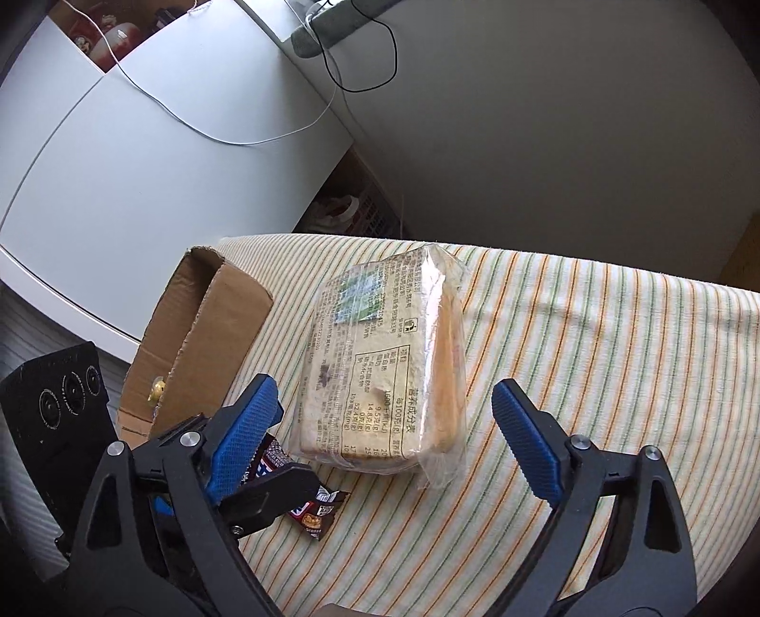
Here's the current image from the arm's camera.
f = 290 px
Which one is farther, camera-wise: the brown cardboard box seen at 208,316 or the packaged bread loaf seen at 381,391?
the brown cardboard box

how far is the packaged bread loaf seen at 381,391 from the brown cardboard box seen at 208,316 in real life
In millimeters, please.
162 mm

